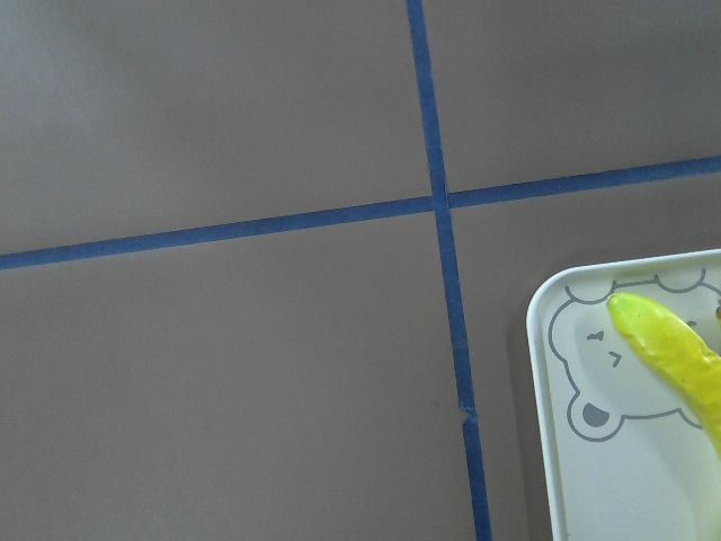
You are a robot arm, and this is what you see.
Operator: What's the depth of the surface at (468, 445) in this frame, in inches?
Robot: 13.1 inches.
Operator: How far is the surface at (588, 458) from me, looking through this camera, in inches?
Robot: 12.8 inches.
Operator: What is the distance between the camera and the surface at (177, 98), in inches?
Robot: 13.4 inches.
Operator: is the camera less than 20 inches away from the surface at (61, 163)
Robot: Yes.
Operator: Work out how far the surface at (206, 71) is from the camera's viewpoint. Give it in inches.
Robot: 13.4 inches.
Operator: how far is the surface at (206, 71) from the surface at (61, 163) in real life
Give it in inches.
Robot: 4.5 inches.
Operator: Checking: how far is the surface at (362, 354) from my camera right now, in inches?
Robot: 13.2 inches.
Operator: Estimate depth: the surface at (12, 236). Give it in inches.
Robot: 13.7 inches.
